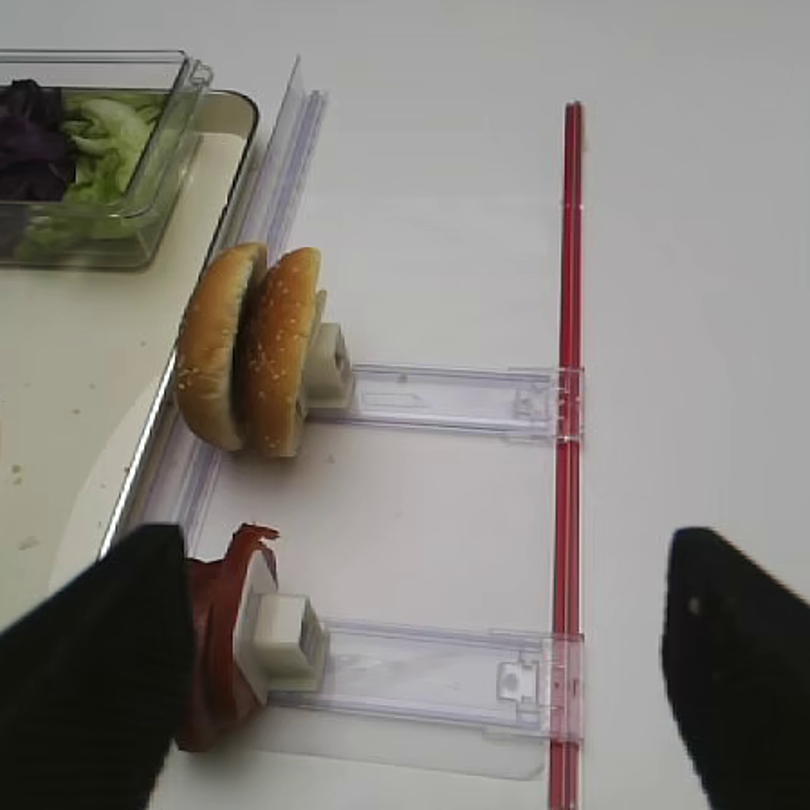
Operator: how far ahead along the gripper direction is the patties located at column 217, row 637
In inches, please.
Robot: Approx. 5.4 inches.
Operator: Distance and direction, both horizontal and vertical, from the gripper's aim to the patties located at column 217, row 637? In inches, please.
Robot: 2.7 inches to the left, 4.8 inches down.
